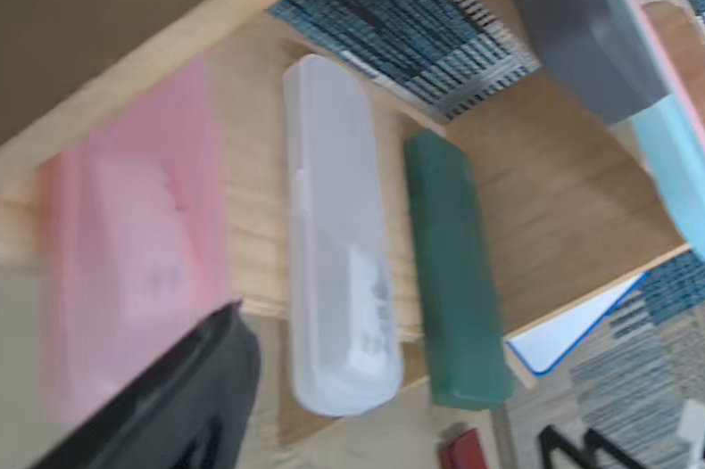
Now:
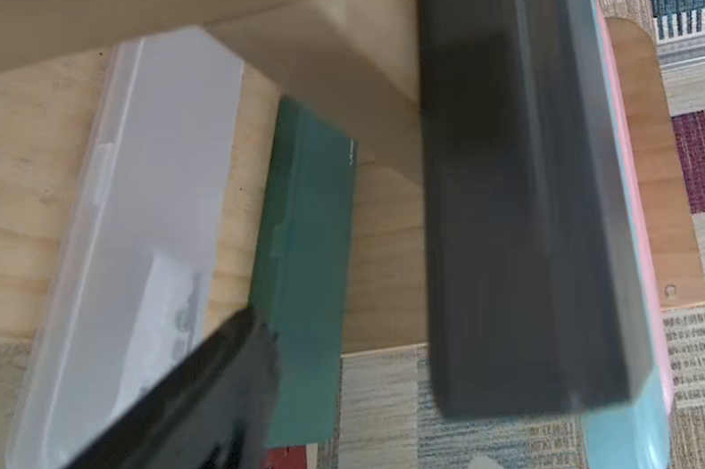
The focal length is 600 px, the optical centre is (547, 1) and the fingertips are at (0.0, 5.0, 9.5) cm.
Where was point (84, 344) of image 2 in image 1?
[322, 308]
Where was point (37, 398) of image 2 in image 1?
[301, 344]
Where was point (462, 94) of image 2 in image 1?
out of view
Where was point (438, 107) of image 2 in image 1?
out of view
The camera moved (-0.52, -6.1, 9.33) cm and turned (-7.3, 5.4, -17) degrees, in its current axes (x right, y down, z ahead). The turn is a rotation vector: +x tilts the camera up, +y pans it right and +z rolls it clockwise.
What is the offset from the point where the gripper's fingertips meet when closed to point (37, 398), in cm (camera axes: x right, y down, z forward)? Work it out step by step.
In image 1: (301, 344)
Lens distortion: small
With the camera's turn undone = (301, 344) rotated by (7.3, -5.4, 17) degrees = (169, 172)
Shift in y = 172 - 398 = -226 px
Pixels from centre = 172 - 1 = 171 px
Depth = (focal length * move down - pixels from centre * move ahead) / shift = (600 * (-6.1) - 171 * 9.33) / (-226) = (-3660 - 1595.43) / (-226) = -5255.43 / (-226) = 23.3 cm
Right of the camera ≈ -19.8 cm
Down from the camera ≈ 14.5 cm
From the fingertips = (right, down, depth) - fingertips = (-19.8, 14.5, 23.3) - (0.0, 5.0, 9.5) = (-19.8, 9.5, 13.8) cm
Between the fingers? no
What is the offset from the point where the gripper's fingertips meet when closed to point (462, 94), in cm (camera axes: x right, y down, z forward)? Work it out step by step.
In image 1: out of view, so can't triangulate
Depth ≈ 9.4 cm
Right of the camera = (x - centre x) * depth / focal length = (462 - 547) * 9.4 / 600 = -1.3 cm
Down from the camera = (y - centre y) * depth / focal length = (94 - 1) * 9.4 / 600 = 1.5 cm
From the fingertips = (right, down, depth) - fingertips = (-1.3, 1.5, 9.4) - (0.0, 5.0, 9.5) = (-1.3, -3.5, -0.1) cm
Between the fingers? no
